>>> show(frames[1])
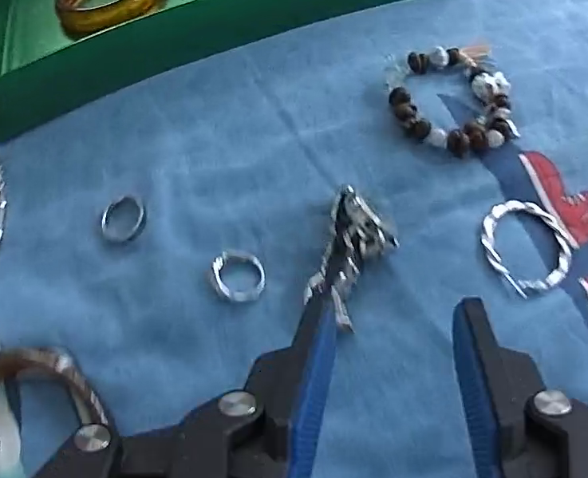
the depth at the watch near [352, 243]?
7.0 inches
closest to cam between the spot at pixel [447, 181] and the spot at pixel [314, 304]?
the spot at pixel [314, 304]
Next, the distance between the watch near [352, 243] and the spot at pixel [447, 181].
2.0 inches
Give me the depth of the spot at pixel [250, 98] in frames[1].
8.7 inches
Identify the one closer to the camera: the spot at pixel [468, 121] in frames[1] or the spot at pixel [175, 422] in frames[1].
the spot at pixel [175, 422] in frames[1]
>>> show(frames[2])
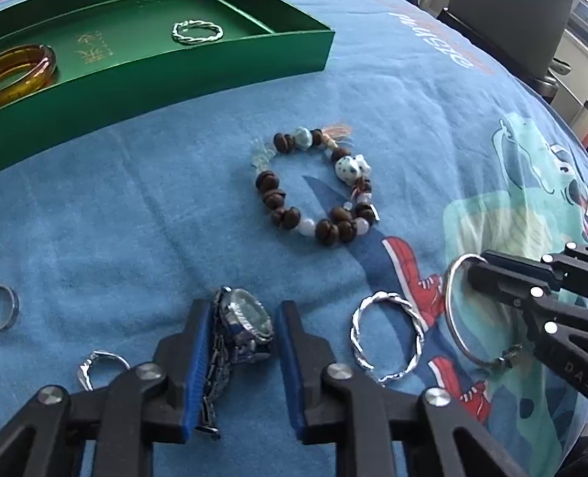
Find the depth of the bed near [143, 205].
5.1 inches
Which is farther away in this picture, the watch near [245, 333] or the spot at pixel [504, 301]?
the spot at pixel [504, 301]
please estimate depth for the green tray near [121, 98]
5.5 inches
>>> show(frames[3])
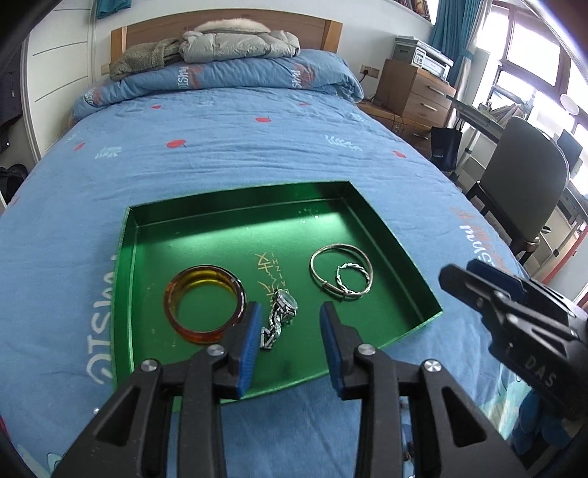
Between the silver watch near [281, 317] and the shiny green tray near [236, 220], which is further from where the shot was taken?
the shiny green tray
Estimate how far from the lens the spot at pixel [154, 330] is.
6.5 inches
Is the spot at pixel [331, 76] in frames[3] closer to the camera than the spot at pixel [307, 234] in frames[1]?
no
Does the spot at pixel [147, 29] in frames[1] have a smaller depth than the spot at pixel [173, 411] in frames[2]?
no
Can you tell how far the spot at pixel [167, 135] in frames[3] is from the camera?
16.3 inches
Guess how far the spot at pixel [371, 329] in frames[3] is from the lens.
7.9 inches
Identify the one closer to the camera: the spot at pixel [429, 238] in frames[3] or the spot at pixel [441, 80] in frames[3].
the spot at pixel [429, 238] in frames[3]
